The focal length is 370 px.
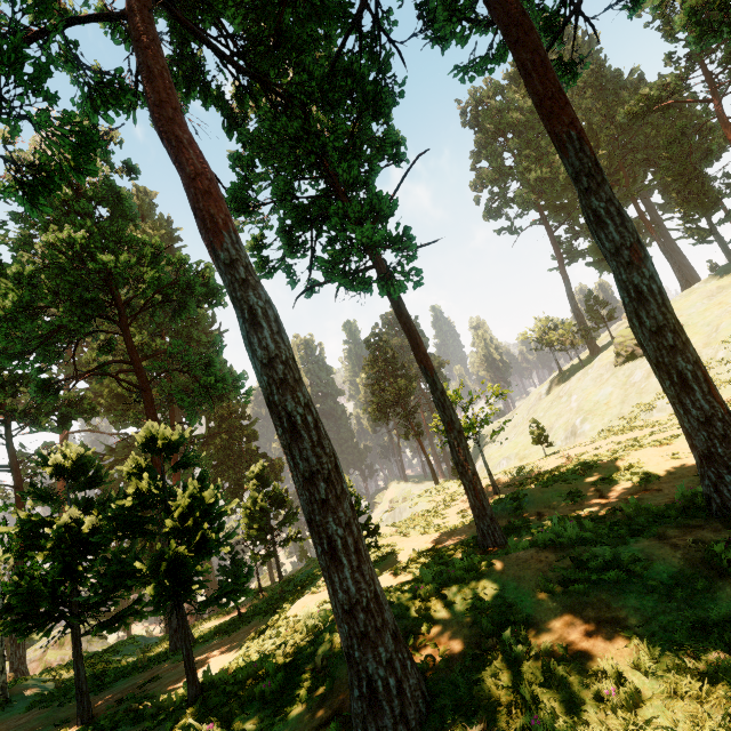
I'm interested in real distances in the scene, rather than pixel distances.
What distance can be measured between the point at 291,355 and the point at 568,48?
96.1 metres

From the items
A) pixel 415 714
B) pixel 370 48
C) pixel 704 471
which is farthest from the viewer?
pixel 370 48

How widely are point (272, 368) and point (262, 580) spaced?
68637 millimetres

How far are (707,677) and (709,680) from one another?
0.08ft

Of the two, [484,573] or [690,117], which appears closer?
[484,573]

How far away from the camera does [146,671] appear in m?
14.6

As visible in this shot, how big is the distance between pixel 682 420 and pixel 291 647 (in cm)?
918

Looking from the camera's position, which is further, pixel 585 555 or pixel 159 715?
pixel 159 715

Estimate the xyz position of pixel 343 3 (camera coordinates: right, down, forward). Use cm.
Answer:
(-56, -913, 923)

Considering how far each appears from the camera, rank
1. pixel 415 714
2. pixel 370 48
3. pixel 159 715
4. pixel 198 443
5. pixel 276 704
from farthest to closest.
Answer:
pixel 198 443 > pixel 370 48 > pixel 159 715 > pixel 276 704 > pixel 415 714

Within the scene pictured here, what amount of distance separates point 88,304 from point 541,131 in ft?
210

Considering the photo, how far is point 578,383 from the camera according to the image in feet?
153

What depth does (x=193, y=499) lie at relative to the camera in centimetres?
845

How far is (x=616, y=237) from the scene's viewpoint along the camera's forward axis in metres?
7.29

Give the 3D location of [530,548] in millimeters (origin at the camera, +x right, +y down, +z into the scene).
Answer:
(3429, 3809, 7594)

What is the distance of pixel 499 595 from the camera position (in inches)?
253

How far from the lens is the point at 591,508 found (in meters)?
11.6

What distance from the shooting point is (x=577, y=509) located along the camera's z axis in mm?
11836

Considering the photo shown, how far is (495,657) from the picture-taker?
17.4ft

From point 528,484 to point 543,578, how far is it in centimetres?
1750

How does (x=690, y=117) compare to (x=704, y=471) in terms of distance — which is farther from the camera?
(x=690, y=117)

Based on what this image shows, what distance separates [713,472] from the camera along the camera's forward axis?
6570 mm

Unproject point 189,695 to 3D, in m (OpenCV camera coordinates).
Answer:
(-3.76, 7.03, 7.80)
